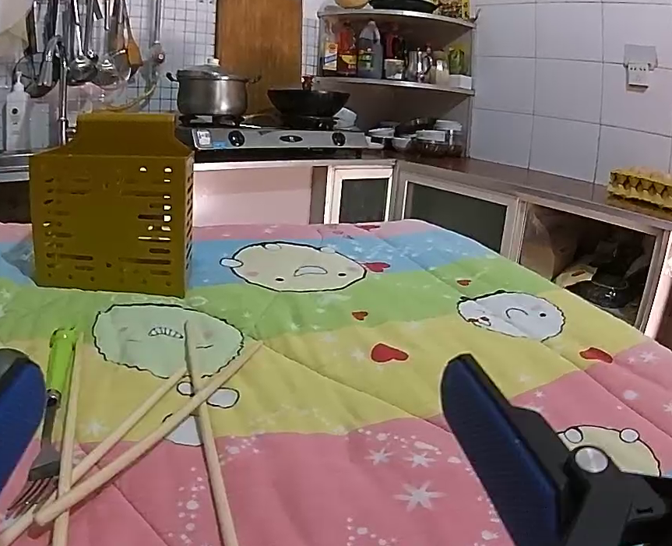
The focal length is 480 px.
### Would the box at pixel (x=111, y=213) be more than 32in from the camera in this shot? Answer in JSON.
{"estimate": false}

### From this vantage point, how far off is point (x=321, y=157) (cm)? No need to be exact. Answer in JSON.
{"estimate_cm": 162}

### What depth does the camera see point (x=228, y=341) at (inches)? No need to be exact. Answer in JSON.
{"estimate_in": 14}

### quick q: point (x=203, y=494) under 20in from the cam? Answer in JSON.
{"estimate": true}

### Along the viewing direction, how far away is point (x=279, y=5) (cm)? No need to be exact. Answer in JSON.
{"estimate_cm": 190}

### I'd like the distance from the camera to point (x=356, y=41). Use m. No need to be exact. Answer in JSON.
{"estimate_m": 2.11}

